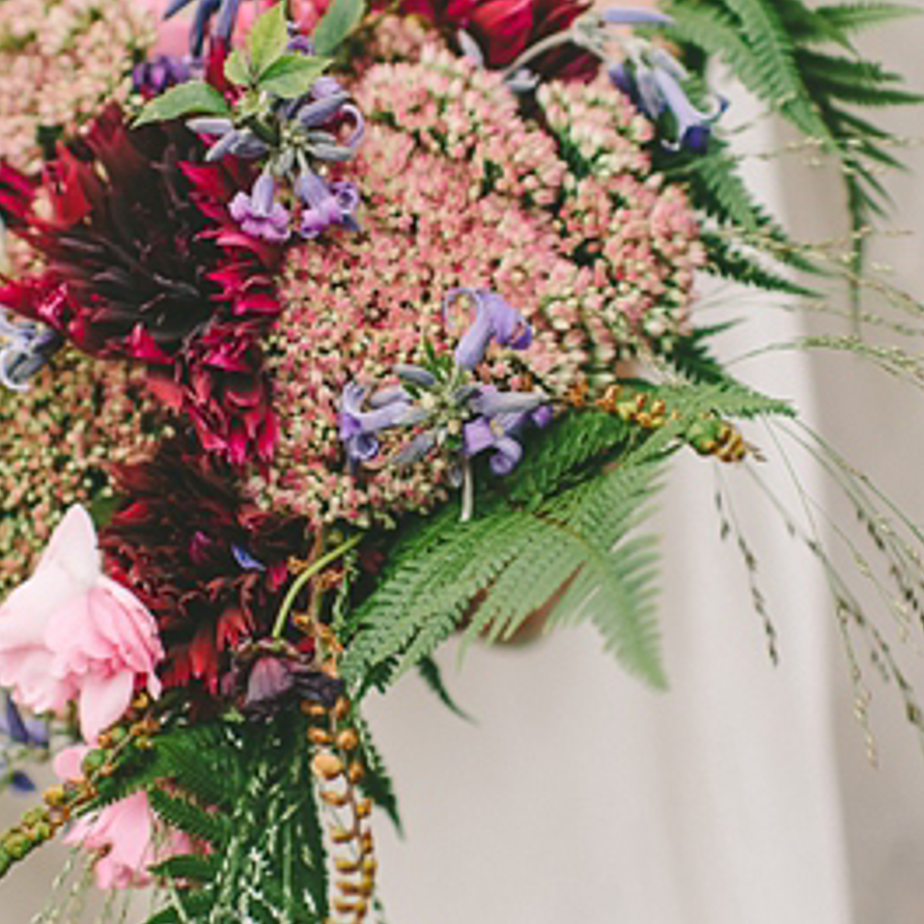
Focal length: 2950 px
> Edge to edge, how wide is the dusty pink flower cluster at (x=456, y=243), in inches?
4.8 inches.
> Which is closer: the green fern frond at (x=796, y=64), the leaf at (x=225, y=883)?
The leaf.
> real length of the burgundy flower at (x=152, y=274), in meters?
0.115 meters.
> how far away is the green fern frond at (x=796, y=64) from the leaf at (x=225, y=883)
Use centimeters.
35.8 centimeters.
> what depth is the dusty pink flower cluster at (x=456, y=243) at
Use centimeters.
94.2 centimeters.
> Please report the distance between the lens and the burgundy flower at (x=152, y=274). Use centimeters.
93.3 centimeters.
